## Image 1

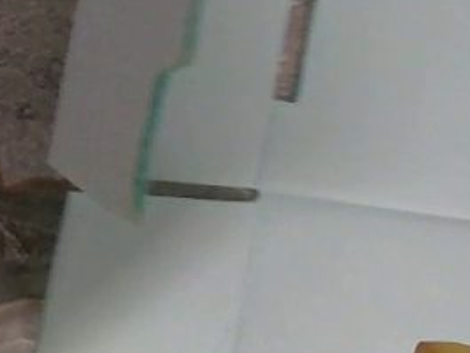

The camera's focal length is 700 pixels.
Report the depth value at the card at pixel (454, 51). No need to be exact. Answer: 15 centimetres
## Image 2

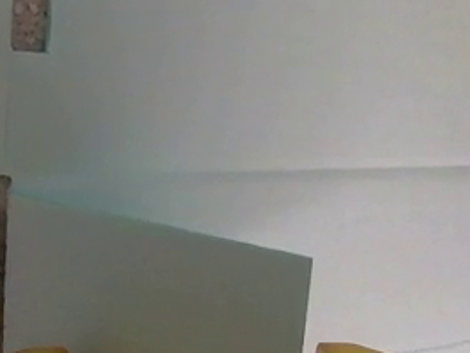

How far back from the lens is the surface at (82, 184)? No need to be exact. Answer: 10 centimetres
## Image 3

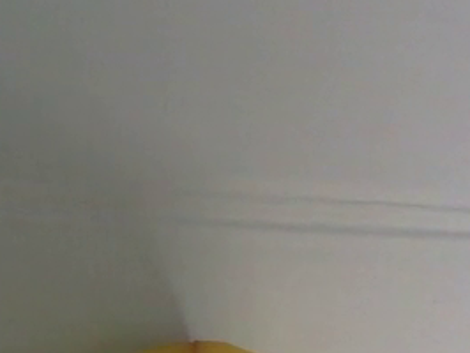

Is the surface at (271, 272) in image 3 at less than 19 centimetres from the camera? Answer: yes
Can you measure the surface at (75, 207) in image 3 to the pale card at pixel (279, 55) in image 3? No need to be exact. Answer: 3 centimetres
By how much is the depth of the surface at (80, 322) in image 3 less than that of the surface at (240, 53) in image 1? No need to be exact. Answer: 4 centimetres
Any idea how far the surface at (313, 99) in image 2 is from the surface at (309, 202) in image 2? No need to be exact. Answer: 2 centimetres
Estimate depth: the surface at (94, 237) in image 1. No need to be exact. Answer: 12 centimetres
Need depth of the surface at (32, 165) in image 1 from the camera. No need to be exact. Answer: 12 centimetres
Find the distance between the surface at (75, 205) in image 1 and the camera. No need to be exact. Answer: 12 centimetres
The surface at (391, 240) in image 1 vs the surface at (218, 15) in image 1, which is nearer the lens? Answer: the surface at (218, 15) in image 1
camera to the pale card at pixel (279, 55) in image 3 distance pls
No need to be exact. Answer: 10 centimetres
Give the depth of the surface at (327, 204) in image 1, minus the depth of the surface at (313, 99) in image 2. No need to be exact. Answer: 2 centimetres
